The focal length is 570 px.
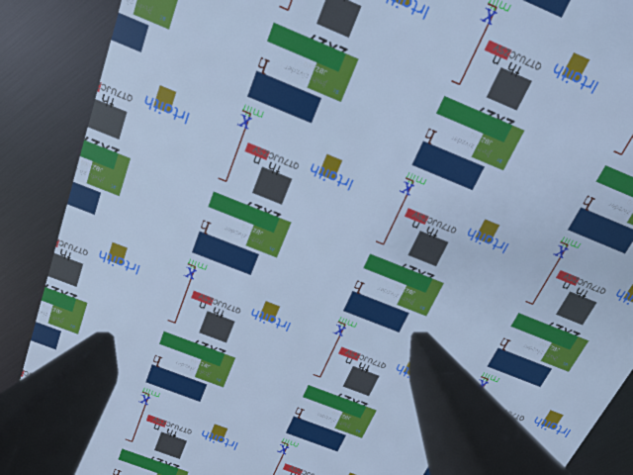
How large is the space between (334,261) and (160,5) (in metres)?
0.10

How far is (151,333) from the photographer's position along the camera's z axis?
0.21 m

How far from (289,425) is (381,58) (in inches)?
5.52

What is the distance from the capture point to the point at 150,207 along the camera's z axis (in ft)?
0.64

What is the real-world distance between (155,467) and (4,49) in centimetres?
16.5

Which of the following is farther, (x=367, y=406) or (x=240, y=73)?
(x=367, y=406)

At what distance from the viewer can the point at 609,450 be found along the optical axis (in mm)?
222

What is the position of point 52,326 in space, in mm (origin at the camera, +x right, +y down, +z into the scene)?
(-98, 33, 213)

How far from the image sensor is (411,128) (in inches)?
7.25

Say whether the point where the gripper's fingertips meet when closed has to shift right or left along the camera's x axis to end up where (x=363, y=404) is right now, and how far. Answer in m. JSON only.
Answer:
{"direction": "right", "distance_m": 0.028}

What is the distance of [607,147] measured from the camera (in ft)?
0.60

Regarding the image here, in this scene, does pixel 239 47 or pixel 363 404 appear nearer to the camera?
pixel 239 47

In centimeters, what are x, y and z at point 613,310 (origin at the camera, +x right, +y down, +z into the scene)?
(10.5, 2.6, 20.2)

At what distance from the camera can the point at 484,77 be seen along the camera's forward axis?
0.18 metres

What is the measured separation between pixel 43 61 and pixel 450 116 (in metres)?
0.13

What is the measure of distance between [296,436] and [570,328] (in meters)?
0.11

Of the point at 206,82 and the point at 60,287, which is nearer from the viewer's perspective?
the point at 206,82

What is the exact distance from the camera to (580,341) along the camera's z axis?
0.679ft

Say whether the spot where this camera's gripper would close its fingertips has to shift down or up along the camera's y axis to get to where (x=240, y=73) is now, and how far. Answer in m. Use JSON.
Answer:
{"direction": "up", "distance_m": 0.074}

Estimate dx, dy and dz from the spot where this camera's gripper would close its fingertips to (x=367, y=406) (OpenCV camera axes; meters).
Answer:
(0.030, 0.042, 0.109)

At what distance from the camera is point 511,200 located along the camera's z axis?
19.1 cm

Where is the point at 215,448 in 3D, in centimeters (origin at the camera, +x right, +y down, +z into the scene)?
(-4.1, 8.4, 22.9)

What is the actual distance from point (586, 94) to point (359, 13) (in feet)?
0.25

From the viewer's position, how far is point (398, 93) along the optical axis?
18.1cm

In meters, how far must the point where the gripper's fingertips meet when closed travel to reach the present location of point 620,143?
0.14
